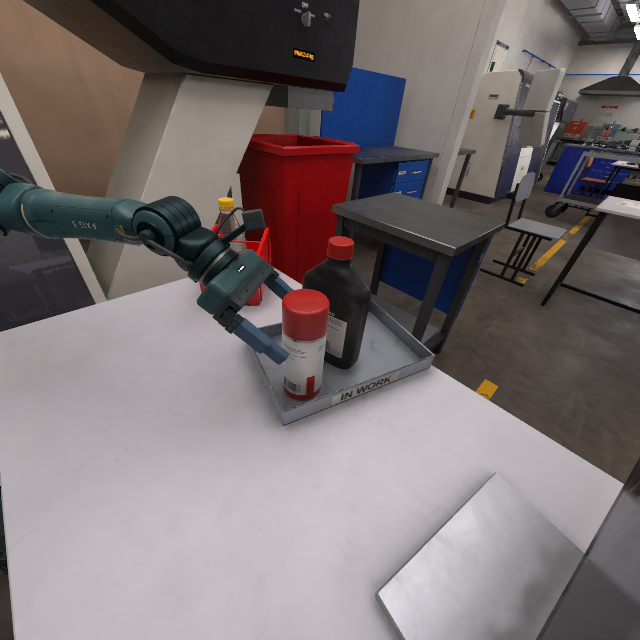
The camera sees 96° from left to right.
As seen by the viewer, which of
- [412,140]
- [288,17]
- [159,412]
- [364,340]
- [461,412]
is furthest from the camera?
[412,140]

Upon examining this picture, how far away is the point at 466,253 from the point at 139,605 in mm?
1565

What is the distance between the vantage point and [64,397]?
440mm

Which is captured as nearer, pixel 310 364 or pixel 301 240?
pixel 310 364

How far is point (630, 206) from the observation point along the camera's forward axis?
1868 millimetres

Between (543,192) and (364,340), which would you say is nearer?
(364,340)

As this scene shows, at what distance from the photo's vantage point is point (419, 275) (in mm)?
1639

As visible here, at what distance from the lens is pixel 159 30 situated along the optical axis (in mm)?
854

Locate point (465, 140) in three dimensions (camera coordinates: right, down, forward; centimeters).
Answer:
(238.9, -294.8, 467.3)

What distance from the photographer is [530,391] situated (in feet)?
4.98

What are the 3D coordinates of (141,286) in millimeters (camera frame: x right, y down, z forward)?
(-793, -149, 1264)

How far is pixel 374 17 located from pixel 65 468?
12.620 feet

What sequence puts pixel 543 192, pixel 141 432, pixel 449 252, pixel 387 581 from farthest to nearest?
pixel 543 192 → pixel 449 252 → pixel 141 432 → pixel 387 581

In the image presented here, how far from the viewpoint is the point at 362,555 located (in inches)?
12.19

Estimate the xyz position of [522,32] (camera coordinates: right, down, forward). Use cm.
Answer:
(451.6, -641.1, 634.6)

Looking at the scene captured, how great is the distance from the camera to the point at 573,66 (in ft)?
29.99

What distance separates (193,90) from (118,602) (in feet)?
4.60

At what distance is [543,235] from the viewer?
2.23 meters

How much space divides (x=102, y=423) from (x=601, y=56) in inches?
576.23

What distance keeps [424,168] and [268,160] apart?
5.815 ft

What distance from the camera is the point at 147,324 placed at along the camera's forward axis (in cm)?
59.2

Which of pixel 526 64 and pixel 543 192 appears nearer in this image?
pixel 543 192

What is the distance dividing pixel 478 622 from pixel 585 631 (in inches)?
6.11
